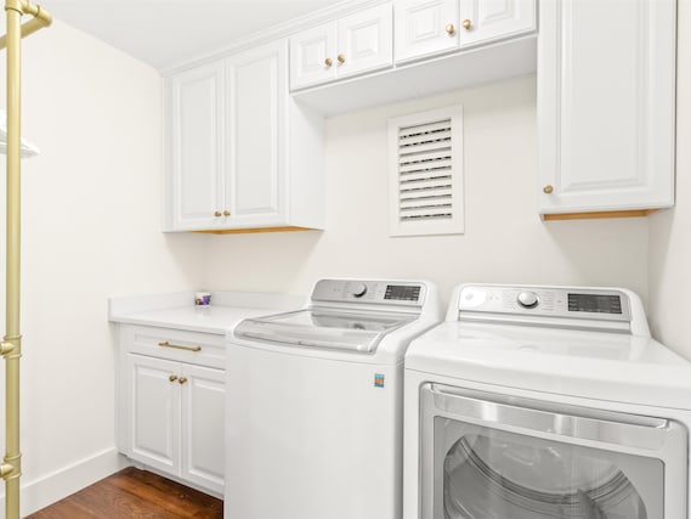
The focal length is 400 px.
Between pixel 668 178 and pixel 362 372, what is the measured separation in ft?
3.79

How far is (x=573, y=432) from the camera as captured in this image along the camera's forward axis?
3.25 feet

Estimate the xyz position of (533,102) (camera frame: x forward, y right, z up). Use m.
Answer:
(1.81, 0.85, 0.71)

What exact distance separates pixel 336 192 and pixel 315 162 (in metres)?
0.21

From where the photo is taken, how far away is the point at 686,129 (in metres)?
1.18

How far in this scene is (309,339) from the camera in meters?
1.39

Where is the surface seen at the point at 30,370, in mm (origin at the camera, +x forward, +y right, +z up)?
(1883, -1476, -518)

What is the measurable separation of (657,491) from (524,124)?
1.47m

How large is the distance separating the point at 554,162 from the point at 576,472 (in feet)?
3.23

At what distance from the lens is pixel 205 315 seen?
2.22 meters

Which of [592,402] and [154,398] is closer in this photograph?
[592,402]

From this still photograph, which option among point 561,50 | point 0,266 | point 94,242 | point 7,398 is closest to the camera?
point 7,398

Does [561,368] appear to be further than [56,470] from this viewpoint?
No

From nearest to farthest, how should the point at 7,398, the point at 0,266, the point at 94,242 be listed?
the point at 7,398, the point at 0,266, the point at 94,242

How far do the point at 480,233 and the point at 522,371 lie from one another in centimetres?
99

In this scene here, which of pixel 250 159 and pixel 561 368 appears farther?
pixel 250 159

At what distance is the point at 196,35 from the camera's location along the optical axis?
2.13 m

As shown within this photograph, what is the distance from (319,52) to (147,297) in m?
1.67

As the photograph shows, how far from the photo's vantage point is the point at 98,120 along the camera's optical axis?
7.15ft

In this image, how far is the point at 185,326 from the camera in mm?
1940

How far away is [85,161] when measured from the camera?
212 cm

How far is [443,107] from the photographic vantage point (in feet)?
6.56

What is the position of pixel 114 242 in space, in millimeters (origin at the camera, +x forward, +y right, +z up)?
(2248, -1294, 96)
